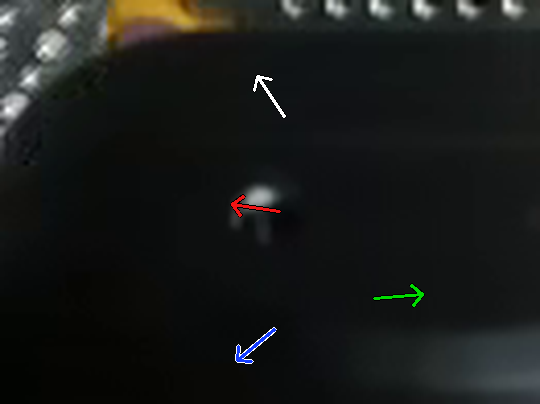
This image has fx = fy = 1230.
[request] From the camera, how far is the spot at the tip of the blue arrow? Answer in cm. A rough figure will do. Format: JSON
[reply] {"answer_cm": 7}
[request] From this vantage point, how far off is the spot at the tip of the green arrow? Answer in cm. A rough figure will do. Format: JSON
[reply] {"answer_cm": 7}
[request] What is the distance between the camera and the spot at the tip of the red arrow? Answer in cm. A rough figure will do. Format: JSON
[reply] {"answer_cm": 8}
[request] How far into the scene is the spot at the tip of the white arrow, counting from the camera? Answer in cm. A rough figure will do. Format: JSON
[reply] {"answer_cm": 9}
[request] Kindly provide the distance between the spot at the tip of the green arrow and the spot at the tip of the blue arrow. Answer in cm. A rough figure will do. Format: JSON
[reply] {"answer_cm": 1}
